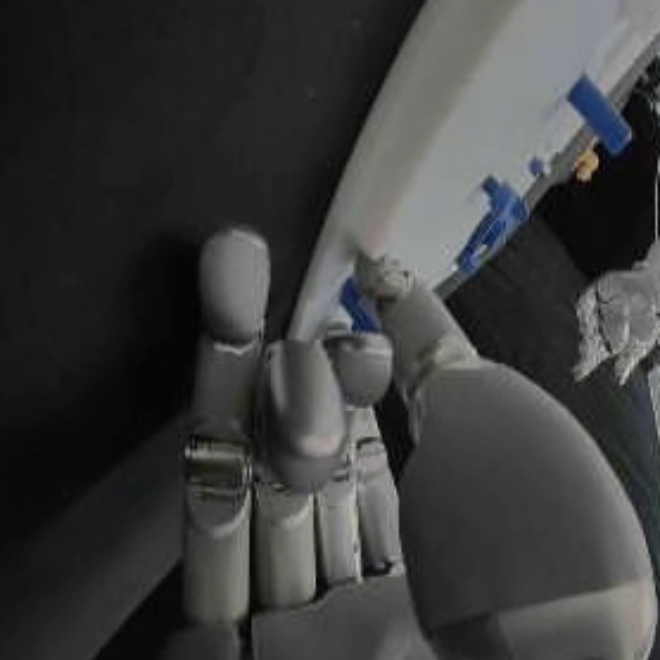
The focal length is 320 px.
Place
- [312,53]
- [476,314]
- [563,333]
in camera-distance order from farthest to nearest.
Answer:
[563,333]
[476,314]
[312,53]

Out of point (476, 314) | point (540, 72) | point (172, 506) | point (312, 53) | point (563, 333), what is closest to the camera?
point (312, 53)

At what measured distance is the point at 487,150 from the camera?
105 mm

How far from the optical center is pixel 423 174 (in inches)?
3.17

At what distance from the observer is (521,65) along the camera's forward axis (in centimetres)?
6.7

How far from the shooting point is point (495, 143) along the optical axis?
105 mm

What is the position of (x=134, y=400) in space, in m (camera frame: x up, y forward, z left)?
(-0.013, 0.080, 0.053)

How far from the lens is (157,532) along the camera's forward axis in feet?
0.500

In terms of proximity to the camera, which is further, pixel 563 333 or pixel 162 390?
pixel 563 333

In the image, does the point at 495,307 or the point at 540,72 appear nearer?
the point at 540,72

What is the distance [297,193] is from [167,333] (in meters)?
0.042

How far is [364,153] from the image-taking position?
8.0 cm

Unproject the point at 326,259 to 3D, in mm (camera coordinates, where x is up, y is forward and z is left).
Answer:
(18, 103, 1)

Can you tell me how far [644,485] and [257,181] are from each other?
2.109 m

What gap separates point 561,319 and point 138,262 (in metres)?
1.902

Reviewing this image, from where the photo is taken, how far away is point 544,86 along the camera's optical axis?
0.091 metres

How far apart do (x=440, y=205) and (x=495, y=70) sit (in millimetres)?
55

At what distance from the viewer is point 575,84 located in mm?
113

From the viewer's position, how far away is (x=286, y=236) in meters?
0.091

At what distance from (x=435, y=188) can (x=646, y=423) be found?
264.7cm

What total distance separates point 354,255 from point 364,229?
14 millimetres

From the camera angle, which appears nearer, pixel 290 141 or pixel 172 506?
pixel 290 141

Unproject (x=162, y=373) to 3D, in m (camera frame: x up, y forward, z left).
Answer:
(-0.008, 0.085, 0.047)
